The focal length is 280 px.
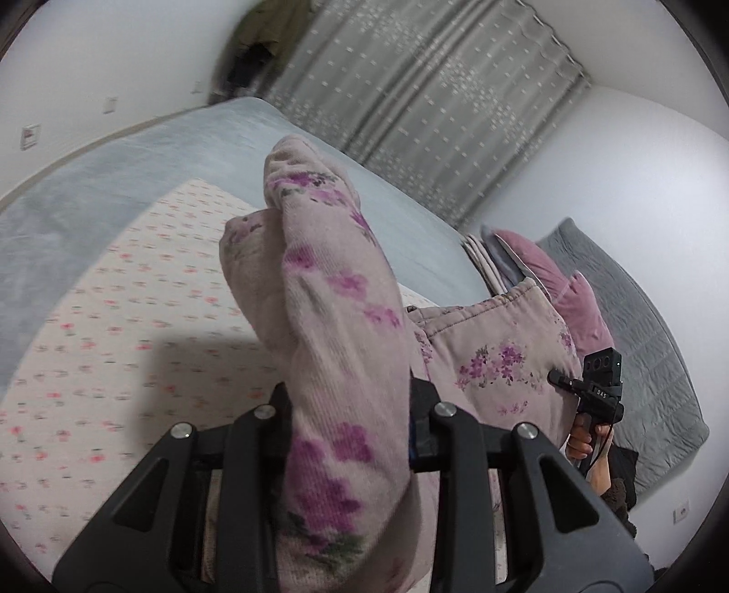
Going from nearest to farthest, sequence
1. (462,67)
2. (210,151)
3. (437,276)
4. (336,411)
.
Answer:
(336,411), (210,151), (437,276), (462,67)

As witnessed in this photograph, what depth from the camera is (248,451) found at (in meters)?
0.060

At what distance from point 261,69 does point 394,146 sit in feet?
4.169

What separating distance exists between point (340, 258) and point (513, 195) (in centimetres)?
278.9

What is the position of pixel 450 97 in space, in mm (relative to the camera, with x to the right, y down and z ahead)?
(820, -1612, 1829)

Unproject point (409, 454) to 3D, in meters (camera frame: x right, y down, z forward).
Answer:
(0.016, 0.044, 0.067)

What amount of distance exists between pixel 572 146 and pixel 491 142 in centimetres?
88.2

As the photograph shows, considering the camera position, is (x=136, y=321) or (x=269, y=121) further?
(x=269, y=121)

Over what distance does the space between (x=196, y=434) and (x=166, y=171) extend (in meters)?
0.567

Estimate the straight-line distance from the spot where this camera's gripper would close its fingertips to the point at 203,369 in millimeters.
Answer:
182

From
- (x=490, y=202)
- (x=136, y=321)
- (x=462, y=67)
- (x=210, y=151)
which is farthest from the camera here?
(x=490, y=202)

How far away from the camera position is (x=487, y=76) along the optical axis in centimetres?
168.4

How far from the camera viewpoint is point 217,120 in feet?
2.243

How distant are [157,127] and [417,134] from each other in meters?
2.051

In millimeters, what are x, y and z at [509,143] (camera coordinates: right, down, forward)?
(1474, -1384, 2067)

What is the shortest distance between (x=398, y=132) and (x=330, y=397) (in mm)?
2393

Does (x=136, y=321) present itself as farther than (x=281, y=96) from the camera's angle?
No

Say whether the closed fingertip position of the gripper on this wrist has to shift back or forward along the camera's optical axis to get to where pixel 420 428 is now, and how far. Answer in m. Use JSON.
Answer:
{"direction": "back", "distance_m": 0.058}

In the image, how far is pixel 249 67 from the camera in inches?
57.82

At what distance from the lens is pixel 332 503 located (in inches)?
2.15

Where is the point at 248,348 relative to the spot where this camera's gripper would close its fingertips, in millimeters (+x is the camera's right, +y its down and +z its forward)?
(-114, 27, 160)

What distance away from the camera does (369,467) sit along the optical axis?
0.201ft

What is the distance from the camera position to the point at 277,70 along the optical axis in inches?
63.73

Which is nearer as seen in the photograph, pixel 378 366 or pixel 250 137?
pixel 378 366

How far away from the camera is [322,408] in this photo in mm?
67

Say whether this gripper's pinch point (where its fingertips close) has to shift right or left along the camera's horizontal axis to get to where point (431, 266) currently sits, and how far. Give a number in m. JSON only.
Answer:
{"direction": "right", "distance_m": 0.231}

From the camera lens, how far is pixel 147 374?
0.629 ft
